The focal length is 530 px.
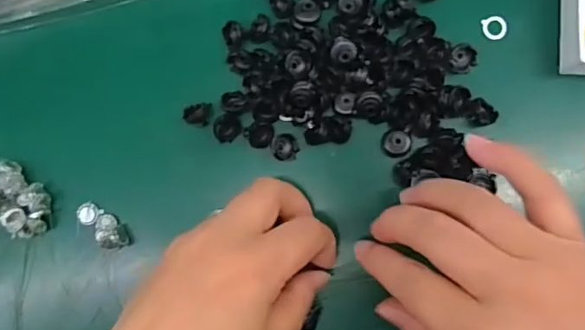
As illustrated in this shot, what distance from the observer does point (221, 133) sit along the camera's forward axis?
0.297 meters

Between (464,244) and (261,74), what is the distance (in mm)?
144

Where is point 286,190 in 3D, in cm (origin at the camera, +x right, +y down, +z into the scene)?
(-0.3, 1.3, 26.6)

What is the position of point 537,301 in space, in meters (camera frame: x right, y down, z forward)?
(0.090, 0.050, 0.198)

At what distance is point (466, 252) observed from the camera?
0.693 feet

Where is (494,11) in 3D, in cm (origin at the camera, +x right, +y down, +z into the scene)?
(11.4, -8.7, 29.7)

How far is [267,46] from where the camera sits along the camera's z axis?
0.302 m

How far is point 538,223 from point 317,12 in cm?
15.9

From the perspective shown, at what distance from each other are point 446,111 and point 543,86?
58 mm

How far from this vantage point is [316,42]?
0.292m

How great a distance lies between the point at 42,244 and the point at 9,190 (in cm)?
3.7

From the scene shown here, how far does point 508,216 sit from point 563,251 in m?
0.024

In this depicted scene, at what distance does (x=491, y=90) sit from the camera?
294mm

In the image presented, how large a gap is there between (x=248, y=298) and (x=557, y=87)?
0.203m

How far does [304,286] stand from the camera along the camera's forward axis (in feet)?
0.858

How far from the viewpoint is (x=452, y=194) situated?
22.6 centimetres

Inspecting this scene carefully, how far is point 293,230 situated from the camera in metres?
0.241

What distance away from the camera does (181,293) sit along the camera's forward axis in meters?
0.221
